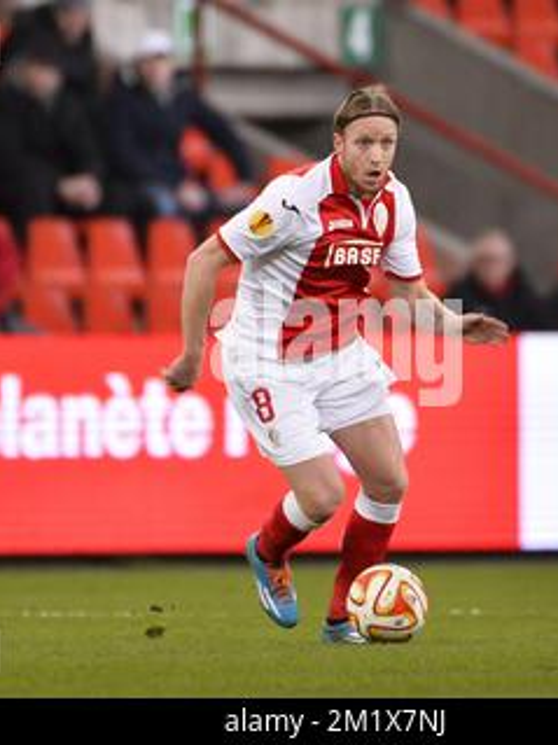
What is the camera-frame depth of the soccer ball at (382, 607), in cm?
1092.2
